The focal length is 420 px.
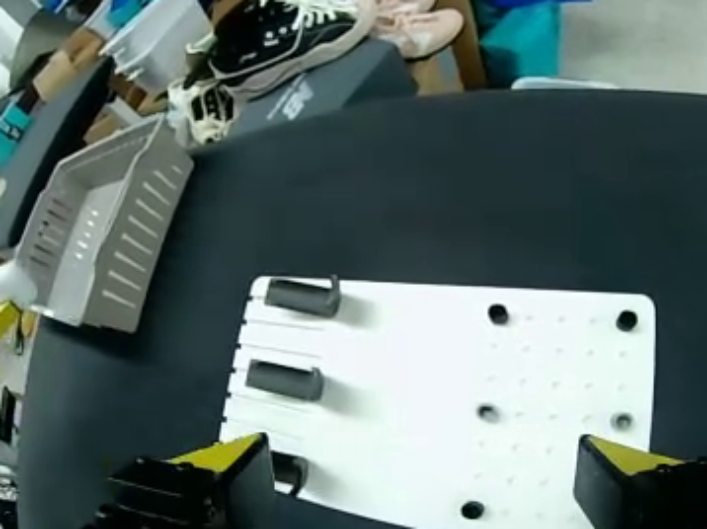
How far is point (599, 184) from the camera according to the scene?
0.259 m

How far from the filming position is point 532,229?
26.8 centimetres

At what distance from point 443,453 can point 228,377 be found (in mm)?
189

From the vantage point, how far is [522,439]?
0.211 meters

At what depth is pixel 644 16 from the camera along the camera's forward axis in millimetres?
1184

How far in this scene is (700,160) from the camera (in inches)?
9.00

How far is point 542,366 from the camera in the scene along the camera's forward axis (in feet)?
0.733

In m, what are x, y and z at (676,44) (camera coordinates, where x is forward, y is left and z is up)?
(1.072, -1.177, 0.890)

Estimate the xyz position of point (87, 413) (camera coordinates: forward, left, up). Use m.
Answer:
(0.407, 0.330, -0.169)

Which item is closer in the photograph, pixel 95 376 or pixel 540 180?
pixel 540 180

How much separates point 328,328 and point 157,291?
23.3 cm

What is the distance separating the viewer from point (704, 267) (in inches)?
7.99

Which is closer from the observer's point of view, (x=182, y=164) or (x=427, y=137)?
(x=427, y=137)

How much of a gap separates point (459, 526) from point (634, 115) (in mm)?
333

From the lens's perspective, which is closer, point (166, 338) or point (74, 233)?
point (166, 338)

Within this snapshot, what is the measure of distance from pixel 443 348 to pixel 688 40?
173.7cm

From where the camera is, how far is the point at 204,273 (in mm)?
392
